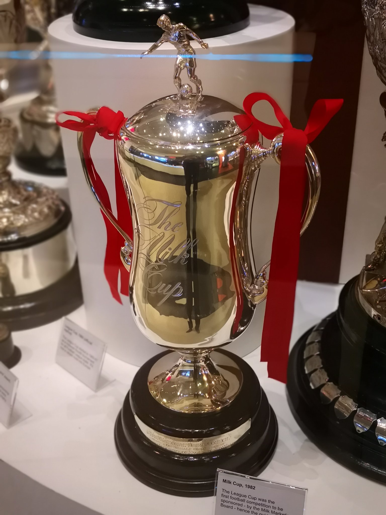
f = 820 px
range to the trophy lid near [185, 104] (cm) ... 88.1
the white display plinth near [134, 95] max extent (cm) ... 47.9
the museum label card near [81, 354] span (cm) ... 10.9
width (the white display plinth near [134, 95]) (cm) ... 29.4
closer to camera (the red ribbon bow near [284, 220] vs the museum label card near [81, 354]) ... red ribbon bow
